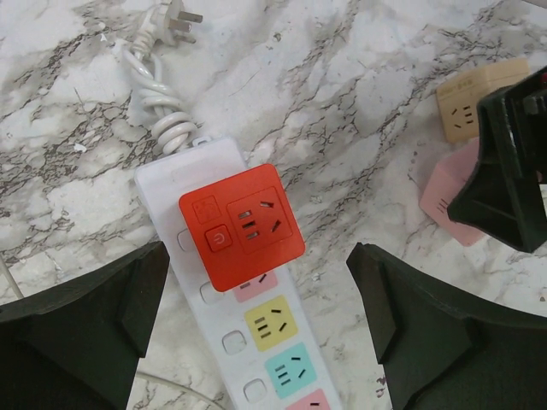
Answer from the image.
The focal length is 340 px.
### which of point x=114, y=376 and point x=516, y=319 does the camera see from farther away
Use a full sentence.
Depth comparison of point x=114, y=376 and point x=516, y=319: the farther is point x=114, y=376.

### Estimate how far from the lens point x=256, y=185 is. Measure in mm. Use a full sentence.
The estimated depth of point x=256, y=185 from the camera is 193 mm.

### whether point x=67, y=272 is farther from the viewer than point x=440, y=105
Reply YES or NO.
NO

